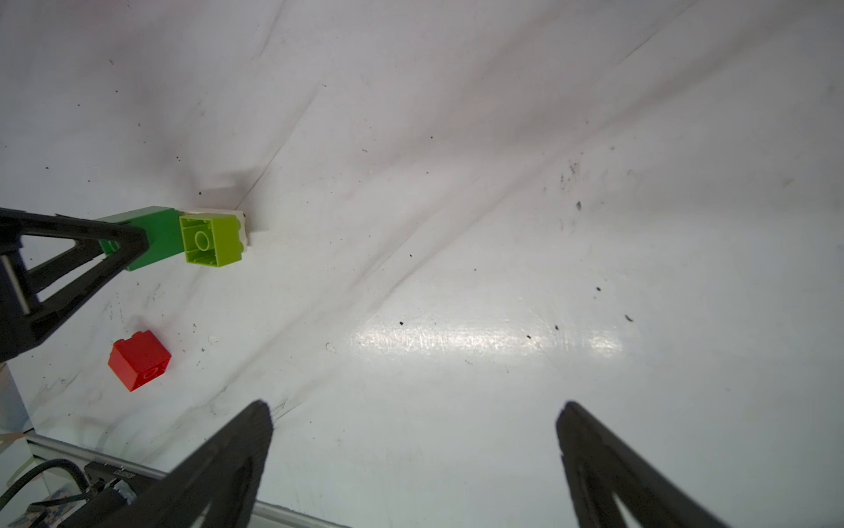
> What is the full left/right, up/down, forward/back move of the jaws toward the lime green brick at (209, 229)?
14.4 centimeters left, 0.9 centimeters up and 12.9 centimeters forward
